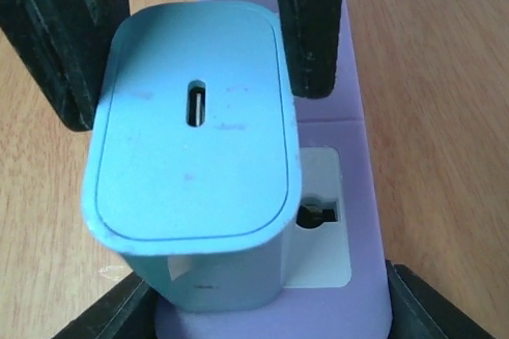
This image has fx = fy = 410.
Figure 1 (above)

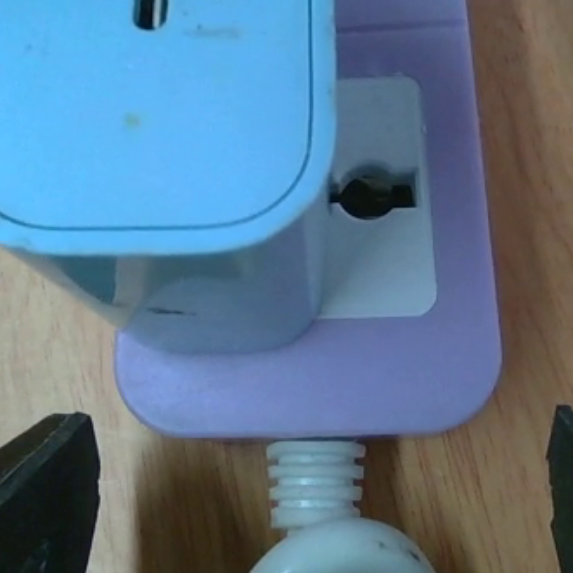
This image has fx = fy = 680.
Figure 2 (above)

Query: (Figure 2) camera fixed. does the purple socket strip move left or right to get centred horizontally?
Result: left
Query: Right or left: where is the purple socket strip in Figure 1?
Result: right
